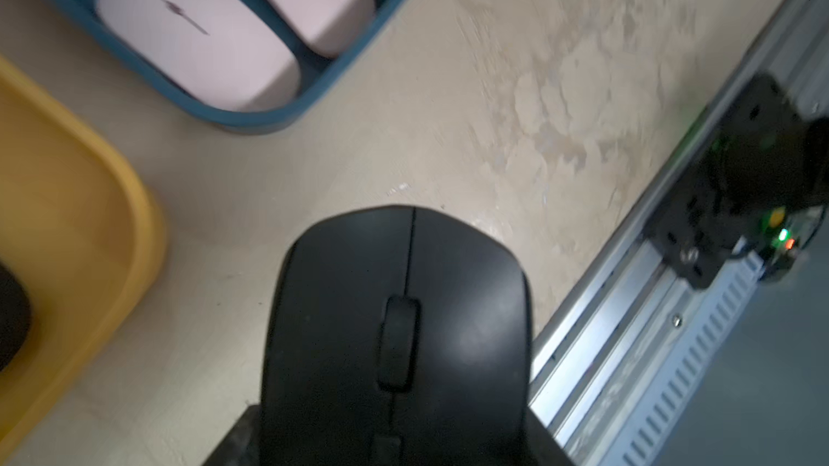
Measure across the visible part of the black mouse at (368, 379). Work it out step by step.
Physical span ≈ 5.6 cm
Endpoints: (263, 374), (527, 389)
Span in pixels = √((527 − 263)² + (389 − 374)²) = 264 px
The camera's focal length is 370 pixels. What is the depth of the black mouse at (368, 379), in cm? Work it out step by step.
Distance = focal length × physical span / span in pixels = 370 × 5.6 / 264 = 7.8 cm
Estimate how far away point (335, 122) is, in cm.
23.5
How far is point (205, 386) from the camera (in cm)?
20.7
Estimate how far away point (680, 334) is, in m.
0.296
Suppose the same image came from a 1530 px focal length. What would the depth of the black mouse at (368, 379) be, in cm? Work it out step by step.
Distance = focal length × physical span / span in pixels = 1530 × 5.6 / 264 = 32.5 cm
